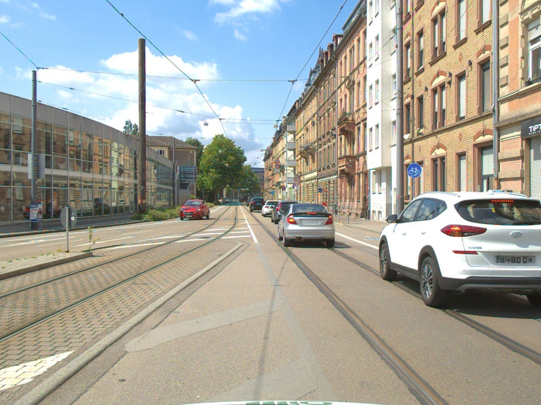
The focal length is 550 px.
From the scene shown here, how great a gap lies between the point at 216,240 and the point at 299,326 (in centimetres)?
1415

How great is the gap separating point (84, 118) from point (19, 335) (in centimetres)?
3557

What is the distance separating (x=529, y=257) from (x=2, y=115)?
1224 inches

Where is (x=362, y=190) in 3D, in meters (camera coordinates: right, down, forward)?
(7.20, -0.89, 42.64)

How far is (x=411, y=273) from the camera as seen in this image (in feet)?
30.0

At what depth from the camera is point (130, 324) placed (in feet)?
21.8

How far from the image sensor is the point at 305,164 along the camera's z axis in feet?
256

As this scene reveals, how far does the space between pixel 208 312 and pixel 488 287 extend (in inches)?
144

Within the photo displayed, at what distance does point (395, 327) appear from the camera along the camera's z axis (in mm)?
6831

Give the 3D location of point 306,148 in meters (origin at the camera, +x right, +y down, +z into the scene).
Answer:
(4.55, -6.43, 68.44)

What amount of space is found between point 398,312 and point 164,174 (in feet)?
235

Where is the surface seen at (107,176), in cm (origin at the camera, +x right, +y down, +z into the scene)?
(-1325, -205, 4399)

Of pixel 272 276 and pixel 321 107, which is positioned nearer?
pixel 272 276

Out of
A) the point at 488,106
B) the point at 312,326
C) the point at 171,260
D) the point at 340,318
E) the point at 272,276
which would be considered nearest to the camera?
the point at 312,326

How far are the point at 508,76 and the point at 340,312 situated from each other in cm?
1523

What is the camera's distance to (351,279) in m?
10.8

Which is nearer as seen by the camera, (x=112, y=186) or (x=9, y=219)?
(x=9, y=219)

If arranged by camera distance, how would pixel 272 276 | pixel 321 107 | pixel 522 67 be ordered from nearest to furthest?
pixel 272 276 → pixel 522 67 → pixel 321 107

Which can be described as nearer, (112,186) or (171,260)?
(171,260)

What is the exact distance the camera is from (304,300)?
8.52 m

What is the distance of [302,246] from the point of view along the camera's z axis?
60.2 ft

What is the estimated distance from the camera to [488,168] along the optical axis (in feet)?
72.2

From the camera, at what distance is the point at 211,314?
745cm
